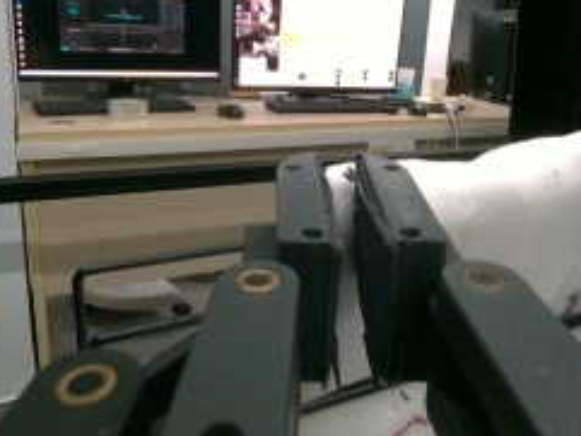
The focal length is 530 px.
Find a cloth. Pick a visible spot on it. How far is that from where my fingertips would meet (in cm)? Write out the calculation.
Where the fingertips would meet: pixel (327, 203), depth ≈ 11.4 cm
Cloth: pixel (531, 203), depth ≈ 14.7 cm
Ahead = object depth - fingertip depth = 14.7 - 11.4 = 3.3 cm
Right of the fingertips ≈ 6.1 cm
Down from the fingertips ≈ 0.2 cm
Distance = √(ahead² + right² + down²) = √(3.3² + 6.1² + 0.2²) = 6.9 cm
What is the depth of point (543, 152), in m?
0.16
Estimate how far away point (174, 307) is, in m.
1.81
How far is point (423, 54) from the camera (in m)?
5.41
